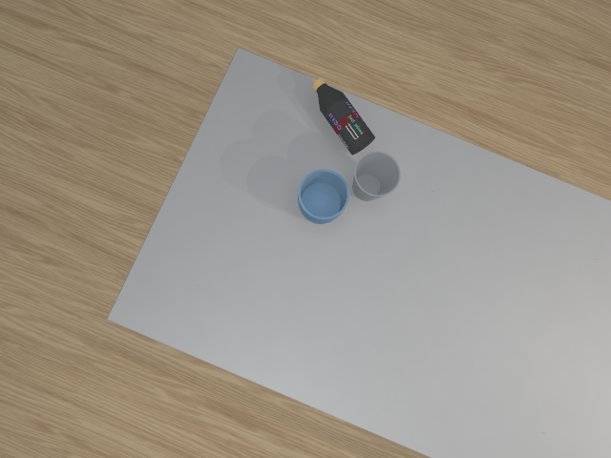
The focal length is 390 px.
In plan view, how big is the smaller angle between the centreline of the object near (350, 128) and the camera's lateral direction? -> 56 deg.
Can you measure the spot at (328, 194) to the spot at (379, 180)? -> 4.3 inches.
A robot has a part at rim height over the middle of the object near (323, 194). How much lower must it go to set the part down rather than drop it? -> 3.0 inches.
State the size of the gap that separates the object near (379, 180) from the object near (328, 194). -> 0.6 inches.
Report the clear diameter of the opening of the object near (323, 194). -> 3.5 inches.
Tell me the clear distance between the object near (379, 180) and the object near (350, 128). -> 1.4 inches.
